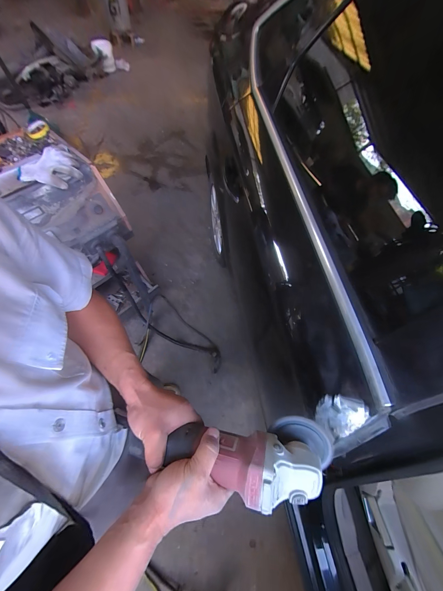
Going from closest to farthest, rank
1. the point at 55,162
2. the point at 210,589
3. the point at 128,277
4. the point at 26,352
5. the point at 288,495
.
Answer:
the point at 26,352
the point at 288,495
the point at 55,162
the point at 210,589
the point at 128,277

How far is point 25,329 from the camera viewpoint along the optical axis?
0.715ft

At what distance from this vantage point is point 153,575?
3.330 ft

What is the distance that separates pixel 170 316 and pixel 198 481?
1382mm

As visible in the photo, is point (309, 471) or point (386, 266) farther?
point (386, 266)

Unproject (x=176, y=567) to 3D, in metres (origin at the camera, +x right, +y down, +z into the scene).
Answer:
(-0.204, 1.222, 1.028)

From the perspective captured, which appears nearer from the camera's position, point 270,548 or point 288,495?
point 288,495

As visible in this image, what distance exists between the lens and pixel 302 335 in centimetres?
133.0

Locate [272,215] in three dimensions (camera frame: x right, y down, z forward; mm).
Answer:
(292, -456, 1302)

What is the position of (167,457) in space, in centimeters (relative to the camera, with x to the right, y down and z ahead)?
(-7.4, 21.9, 31.0)

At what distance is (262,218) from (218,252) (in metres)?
0.461

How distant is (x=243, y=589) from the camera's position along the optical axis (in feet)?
3.272

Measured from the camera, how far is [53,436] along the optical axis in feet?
0.845

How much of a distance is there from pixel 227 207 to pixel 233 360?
1.007m

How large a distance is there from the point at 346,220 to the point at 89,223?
1.760 metres

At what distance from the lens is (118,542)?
25.4 cm

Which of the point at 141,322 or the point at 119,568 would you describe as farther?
the point at 141,322

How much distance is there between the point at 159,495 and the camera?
0.883ft

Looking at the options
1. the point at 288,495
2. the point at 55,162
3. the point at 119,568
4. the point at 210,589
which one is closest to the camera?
the point at 119,568

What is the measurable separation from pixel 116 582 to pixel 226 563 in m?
1.231

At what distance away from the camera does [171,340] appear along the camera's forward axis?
150.5cm

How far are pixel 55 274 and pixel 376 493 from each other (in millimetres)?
1046

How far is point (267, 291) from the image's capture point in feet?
4.804
